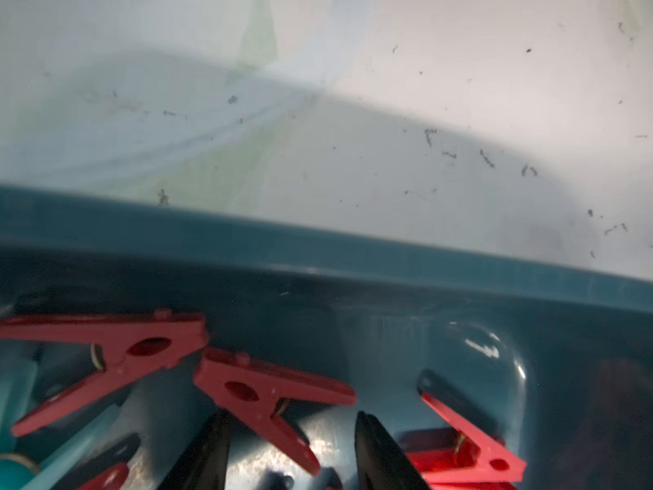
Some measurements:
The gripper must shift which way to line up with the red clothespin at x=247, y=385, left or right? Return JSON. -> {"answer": "left"}
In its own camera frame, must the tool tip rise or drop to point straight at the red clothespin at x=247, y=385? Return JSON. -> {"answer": "up"}
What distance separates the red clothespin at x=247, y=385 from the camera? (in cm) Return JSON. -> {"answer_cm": 8.6}
